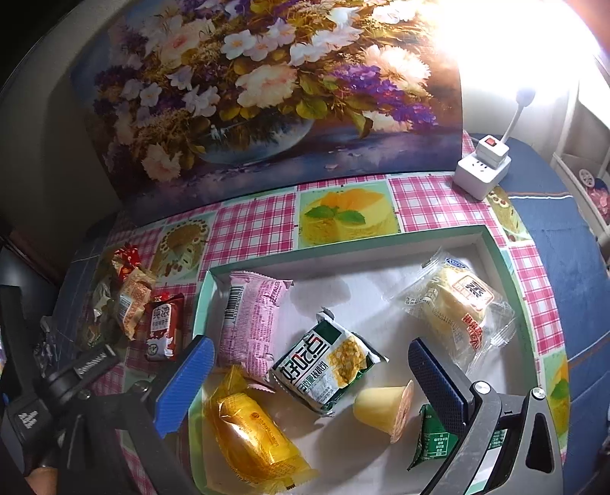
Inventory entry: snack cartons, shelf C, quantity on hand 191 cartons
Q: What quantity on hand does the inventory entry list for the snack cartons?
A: The entry lists 191 cartons on hand.
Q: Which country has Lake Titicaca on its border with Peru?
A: Bolivia shares Lake Titicaca with Peru.
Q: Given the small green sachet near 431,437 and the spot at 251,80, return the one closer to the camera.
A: small green sachet near 431,437
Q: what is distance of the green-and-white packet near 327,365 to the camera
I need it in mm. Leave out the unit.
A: 158
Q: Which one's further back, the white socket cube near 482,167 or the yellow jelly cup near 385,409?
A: white socket cube
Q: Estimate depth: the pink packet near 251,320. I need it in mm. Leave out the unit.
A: 182
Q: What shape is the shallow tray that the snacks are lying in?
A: The tray is rectangular.
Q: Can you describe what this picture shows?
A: A gripper is held over a shallow tray of packaged snacks on a table with a pink checked cloth, with a painting of flowers behind it and a bright light at the top right.
